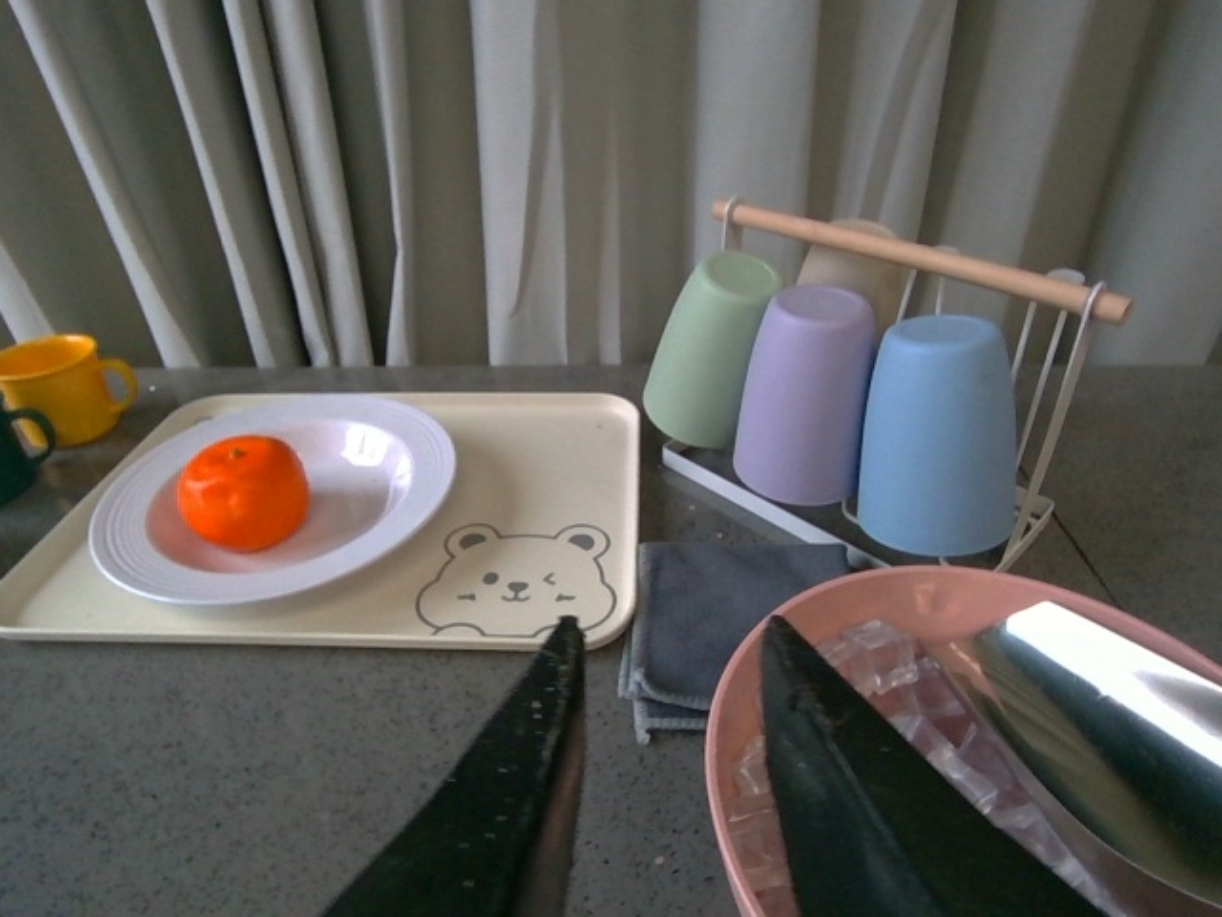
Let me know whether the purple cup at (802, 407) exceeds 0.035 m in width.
Yep.

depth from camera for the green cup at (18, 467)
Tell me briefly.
Maybe 0.544 m.

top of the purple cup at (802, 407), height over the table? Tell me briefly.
Its top is 0.158 m up.

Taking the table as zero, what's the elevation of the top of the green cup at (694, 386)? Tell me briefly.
It reaches 0.159 m.

